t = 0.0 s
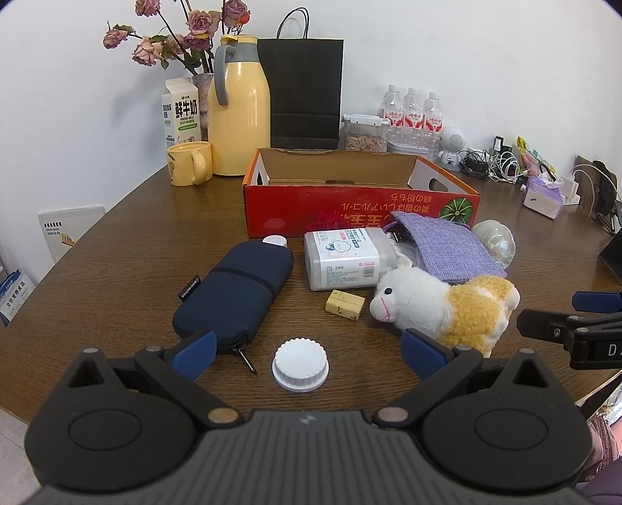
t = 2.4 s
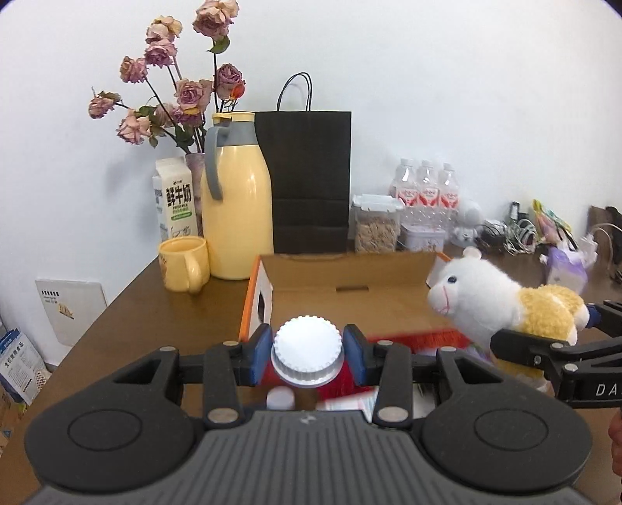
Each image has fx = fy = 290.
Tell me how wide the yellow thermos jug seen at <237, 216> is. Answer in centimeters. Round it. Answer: 13 cm
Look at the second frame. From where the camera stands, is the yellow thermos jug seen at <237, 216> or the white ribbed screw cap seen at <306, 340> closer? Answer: the white ribbed screw cap
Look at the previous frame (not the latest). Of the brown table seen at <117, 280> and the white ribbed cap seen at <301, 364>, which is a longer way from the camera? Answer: the brown table
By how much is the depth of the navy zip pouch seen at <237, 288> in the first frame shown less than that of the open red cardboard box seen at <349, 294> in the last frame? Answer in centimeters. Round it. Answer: 25 cm
